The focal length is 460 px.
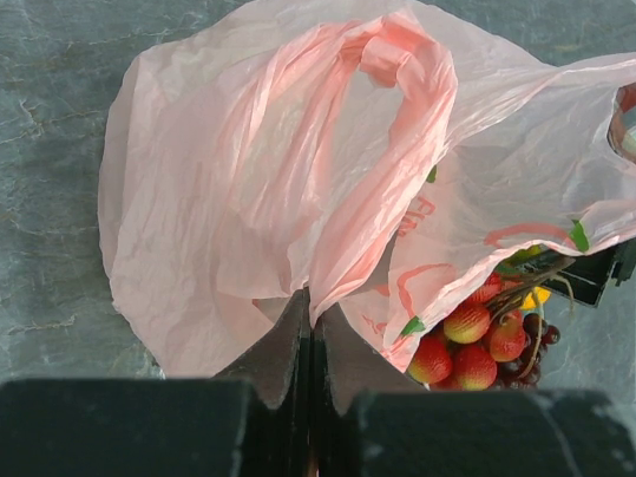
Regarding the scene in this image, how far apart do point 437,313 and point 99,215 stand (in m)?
0.21

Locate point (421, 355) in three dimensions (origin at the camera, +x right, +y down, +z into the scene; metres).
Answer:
(0.090, 0.102, 0.400)

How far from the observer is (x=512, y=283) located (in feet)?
1.32

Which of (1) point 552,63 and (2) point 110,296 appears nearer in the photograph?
(2) point 110,296

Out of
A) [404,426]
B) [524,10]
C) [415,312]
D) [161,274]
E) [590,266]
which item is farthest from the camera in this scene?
[524,10]

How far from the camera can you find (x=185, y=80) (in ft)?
0.85

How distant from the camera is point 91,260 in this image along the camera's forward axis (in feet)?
0.94

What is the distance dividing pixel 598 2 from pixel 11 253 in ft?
2.82

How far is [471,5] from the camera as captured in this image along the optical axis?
0.52 metres

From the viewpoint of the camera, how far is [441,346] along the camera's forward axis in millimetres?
402

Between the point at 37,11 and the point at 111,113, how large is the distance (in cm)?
7.3

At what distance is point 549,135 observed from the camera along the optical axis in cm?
26.9

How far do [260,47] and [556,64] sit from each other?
527mm

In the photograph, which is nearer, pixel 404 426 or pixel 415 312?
pixel 404 426

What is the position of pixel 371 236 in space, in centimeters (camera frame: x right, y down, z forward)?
(1.4, 0.0, 12.2)

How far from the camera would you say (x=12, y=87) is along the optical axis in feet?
0.87

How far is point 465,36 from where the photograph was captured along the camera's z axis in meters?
0.27

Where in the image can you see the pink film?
[288,157]
